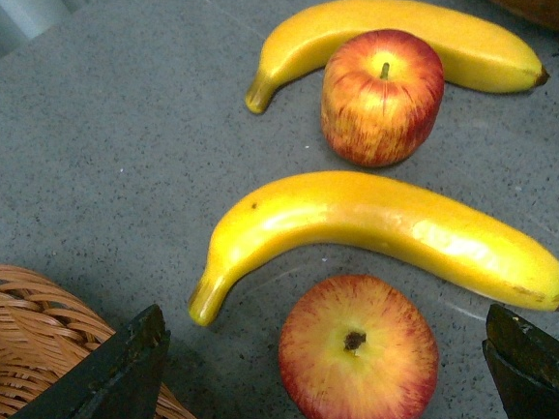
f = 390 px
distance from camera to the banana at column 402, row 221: 19.3cm.
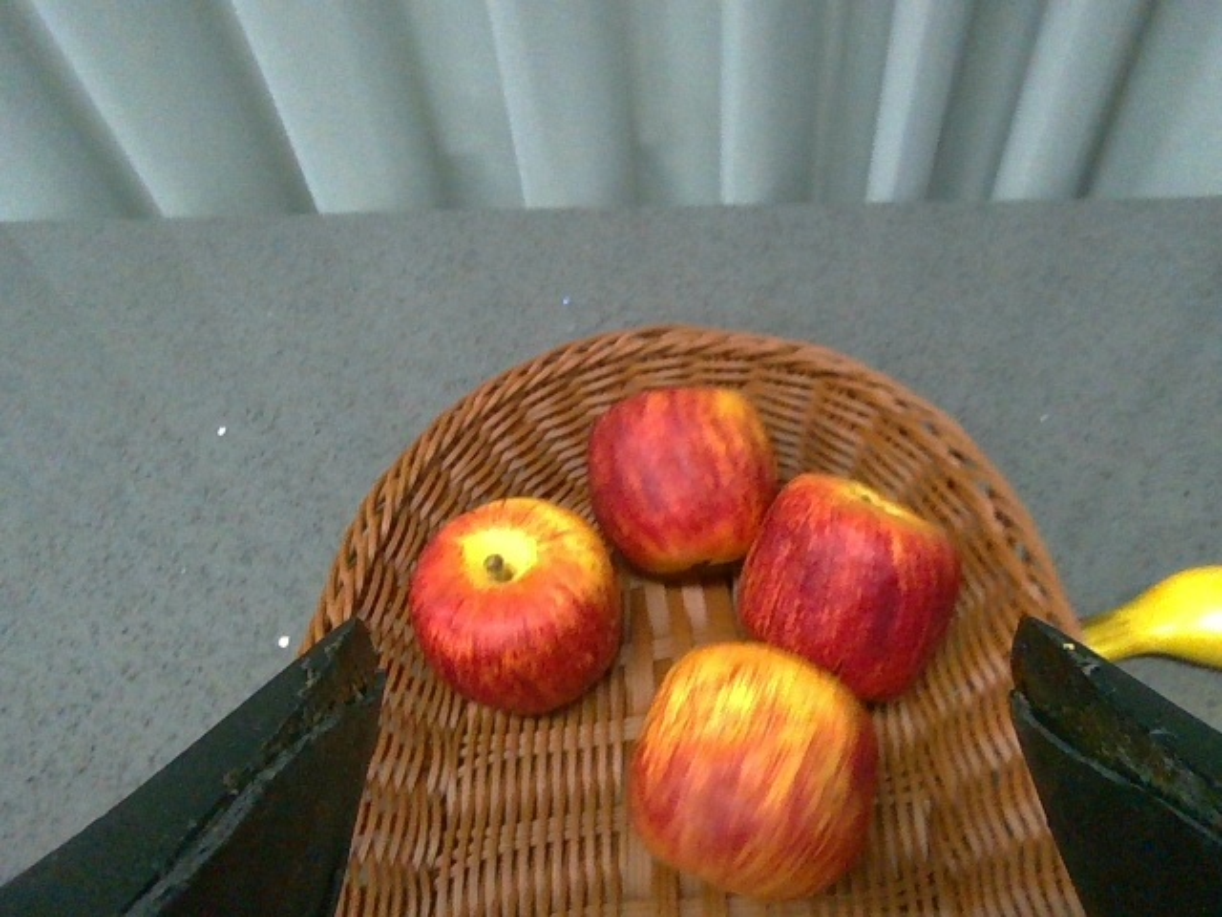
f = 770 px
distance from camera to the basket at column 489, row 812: 26.4cm.
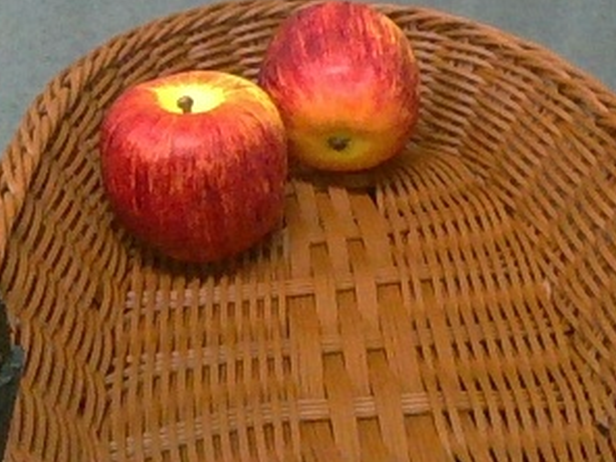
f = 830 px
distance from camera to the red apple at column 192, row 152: 29.2cm.
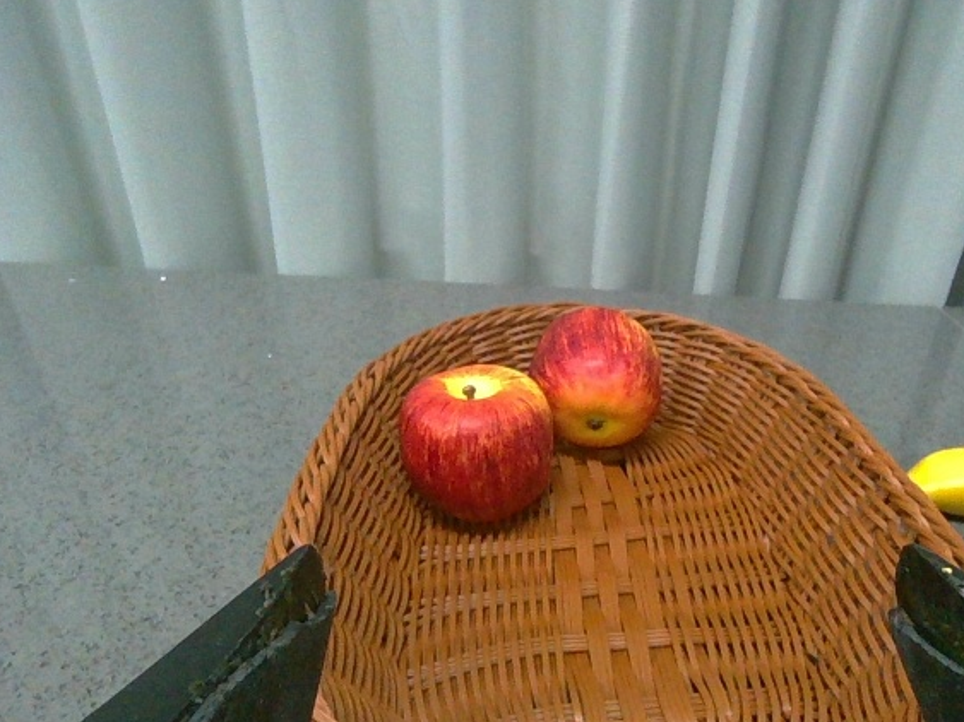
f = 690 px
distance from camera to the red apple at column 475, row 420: 29.4cm.
